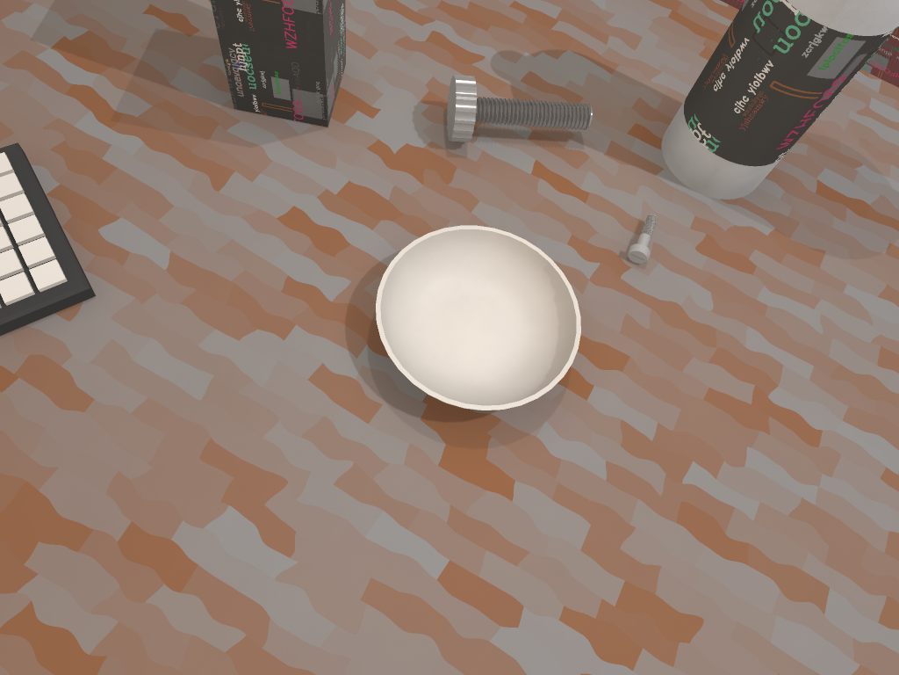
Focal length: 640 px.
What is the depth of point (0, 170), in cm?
41.7
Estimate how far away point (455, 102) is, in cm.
46.7
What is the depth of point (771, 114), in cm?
43.6
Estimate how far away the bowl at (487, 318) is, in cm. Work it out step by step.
Real size ≈ 13.1 cm
Opposite edges: (377, 318), (580, 318)
Apparent size = 580 - 377 = 203 px
Distance = focal length × real size / apparent size = 640 × 13.1 / 203 = 41.3 cm
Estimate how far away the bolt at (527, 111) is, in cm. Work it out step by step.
Real size ≈ 11.3 cm
Opposite edges: (448, 107), (592, 116)
Apparent size = √((592 - 448)² + (116 - 107)²) = 144 px
Distance = focal length × real size / apparent size = 640 × 11.3 / 144 = 50.2 cm
